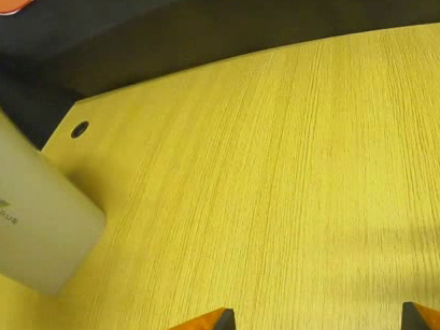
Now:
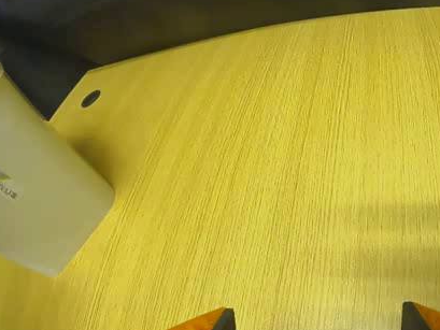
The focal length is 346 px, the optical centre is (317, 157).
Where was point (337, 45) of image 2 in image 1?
[305, 70]
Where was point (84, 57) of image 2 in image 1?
[71, 89]
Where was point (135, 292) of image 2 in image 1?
[129, 308]
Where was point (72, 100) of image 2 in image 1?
[62, 131]
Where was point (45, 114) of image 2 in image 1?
[38, 144]
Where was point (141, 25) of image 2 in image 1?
[123, 56]
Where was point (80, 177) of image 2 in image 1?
[74, 203]
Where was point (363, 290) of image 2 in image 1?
[334, 300]
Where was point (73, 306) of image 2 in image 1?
[73, 323]
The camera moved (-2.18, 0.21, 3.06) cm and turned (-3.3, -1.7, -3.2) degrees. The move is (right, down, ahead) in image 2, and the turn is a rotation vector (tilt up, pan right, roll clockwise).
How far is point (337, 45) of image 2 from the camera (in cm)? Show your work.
Same point in image 1: (305, 70)
Lens distortion: too large to triangulate
Estimated depth ≈ 47.2 cm
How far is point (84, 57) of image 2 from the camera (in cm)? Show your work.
Same point in image 1: (71, 89)
Lens distortion: too large to triangulate
Estimated depth ≈ 56.6 cm
